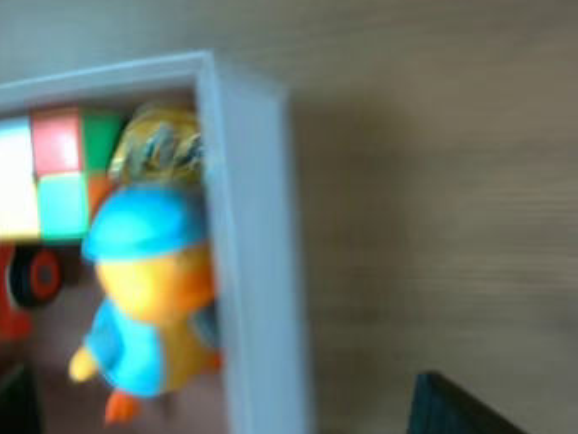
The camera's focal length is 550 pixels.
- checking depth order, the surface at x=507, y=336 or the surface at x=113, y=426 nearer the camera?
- The closer one is the surface at x=507, y=336.
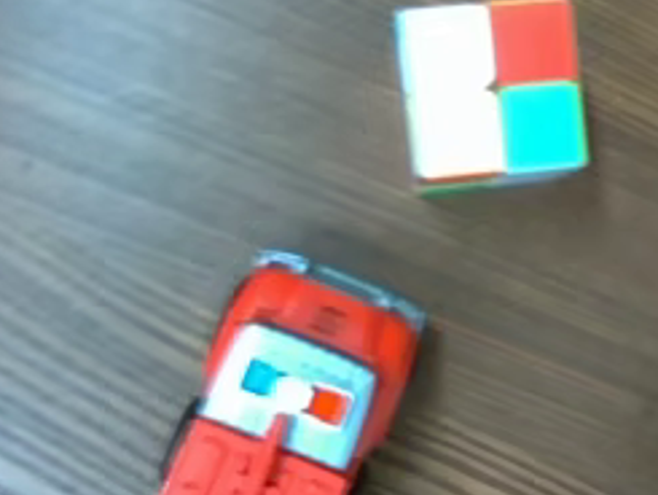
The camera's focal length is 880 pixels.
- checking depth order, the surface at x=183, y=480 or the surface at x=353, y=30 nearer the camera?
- The closer one is the surface at x=183, y=480.
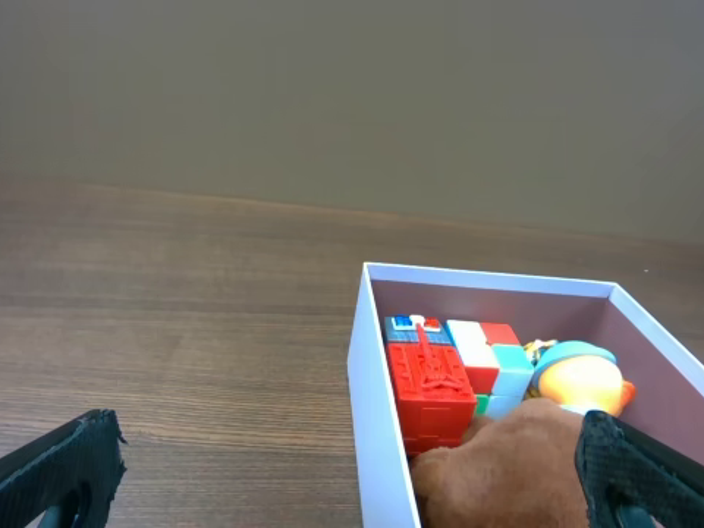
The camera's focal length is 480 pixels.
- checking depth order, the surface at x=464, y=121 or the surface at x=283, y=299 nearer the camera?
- The closer one is the surface at x=283, y=299.
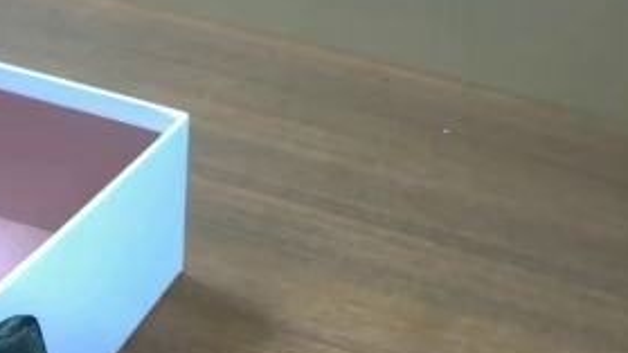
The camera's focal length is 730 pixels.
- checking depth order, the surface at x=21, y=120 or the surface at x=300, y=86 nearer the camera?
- The closer one is the surface at x=21, y=120.
